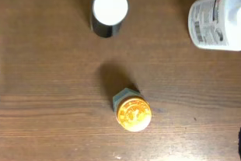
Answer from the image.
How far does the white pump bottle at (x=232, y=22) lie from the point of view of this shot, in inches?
9.2 inches
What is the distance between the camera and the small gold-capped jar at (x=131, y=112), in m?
0.284 meters
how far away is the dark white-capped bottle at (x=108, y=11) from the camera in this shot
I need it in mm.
219 millimeters
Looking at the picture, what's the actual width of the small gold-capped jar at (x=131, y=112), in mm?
53 millimeters
